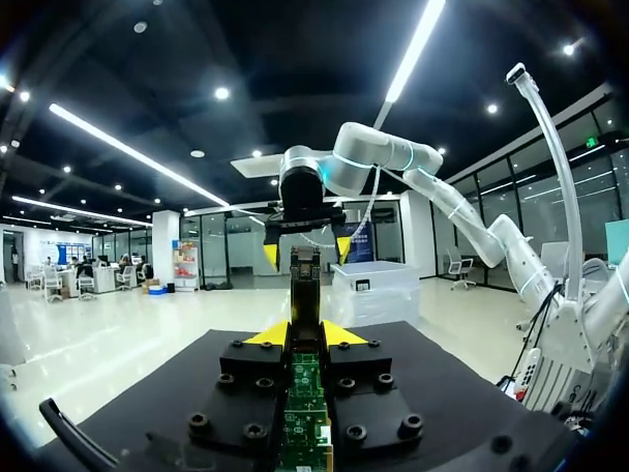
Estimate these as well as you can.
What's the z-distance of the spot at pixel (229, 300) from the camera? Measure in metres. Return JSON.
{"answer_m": 4.36}
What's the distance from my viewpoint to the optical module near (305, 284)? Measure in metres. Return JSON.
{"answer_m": 0.11}
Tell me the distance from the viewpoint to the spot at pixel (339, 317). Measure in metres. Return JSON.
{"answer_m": 2.73}
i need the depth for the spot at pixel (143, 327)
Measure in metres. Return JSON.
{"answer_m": 2.32}
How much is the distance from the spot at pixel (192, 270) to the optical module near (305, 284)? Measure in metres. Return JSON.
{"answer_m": 6.28}
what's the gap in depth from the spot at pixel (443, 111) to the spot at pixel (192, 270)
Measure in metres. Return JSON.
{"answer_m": 3.14}
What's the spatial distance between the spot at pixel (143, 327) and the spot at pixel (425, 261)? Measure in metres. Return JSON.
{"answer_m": 6.12}
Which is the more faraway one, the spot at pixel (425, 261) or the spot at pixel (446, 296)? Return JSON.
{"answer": "spot at pixel (425, 261)"}
